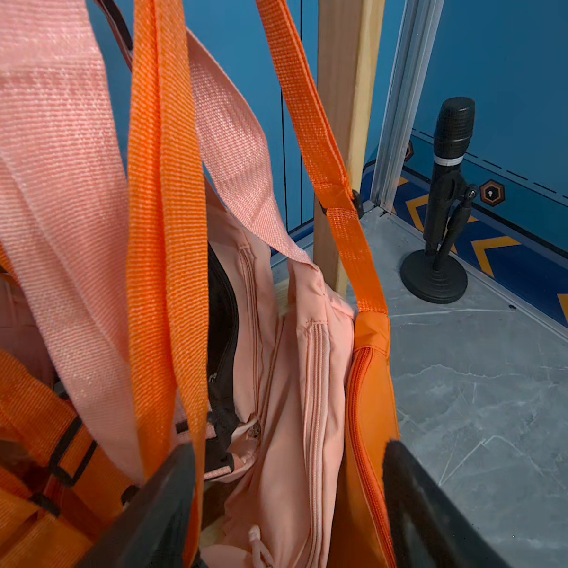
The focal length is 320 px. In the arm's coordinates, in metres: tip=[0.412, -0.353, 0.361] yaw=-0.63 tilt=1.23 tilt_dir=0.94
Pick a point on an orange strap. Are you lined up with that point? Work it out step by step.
Orange strap: at (321, 152)
Going straight down, the gripper lands at: (292, 546)
Gap right in the image: about 0.017 m
Gap up in the image: about 0.142 m
Image right, in the arm's axes = (cos(yaw), sin(yaw)) = (cos(-0.63), sin(-0.63)) = (0.808, -0.589)
Image up, in the arm's axes = (-sin(yaw), cos(yaw)) = (0.589, 0.808)
Move = gap right * image right + gap up * image up = 0.017 * (0.808, -0.589) + 0.142 * (0.589, 0.808) = (0.097, 0.105) m
Goal = tip + move = (0.412, -0.353) + (0.097, 0.105) = (0.509, -0.248) m
Distance to move = sqrt(0.097^2 + 0.105^2) = 0.143 m
Lined up (within 0.02 m)? 0.143 >= 0.02, so no
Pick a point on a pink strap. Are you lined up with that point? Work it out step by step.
Pink strap: at (18, 57)
Going straight down, the gripper lands at: (292, 546)
Gap right in the image: about -0.079 m
Gap up in the image: about 0.078 m
Image right, in the arm's axes = (cos(yaw), sin(yaw)) = (cos(-0.63), sin(-0.63)) = (0.808, -0.589)
Image up, in the arm's axes = (-sin(yaw), cos(yaw)) = (0.589, 0.808)
Move = gap right * image right + gap up * image up = -0.079 * (0.808, -0.589) + 0.078 * (0.589, 0.808) = (-0.018, 0.110) m
Goal = tip + move = (0.412, -0.353) + (-0.018, 0.110) = (0.394, -0.243) m
Distance to move = sqrt((-0.018)^2 + 0.110^2) = 0.111 m
Lined up (within 0.02 m)? 0.111 >= 0.02, so no
